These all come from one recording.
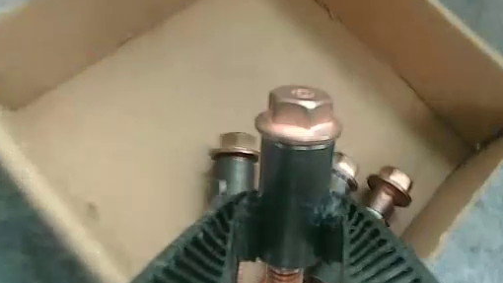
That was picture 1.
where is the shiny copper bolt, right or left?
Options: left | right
right
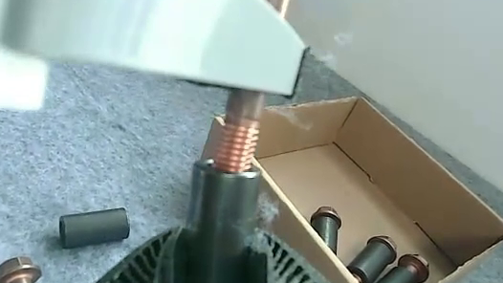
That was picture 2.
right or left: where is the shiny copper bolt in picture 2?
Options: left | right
left
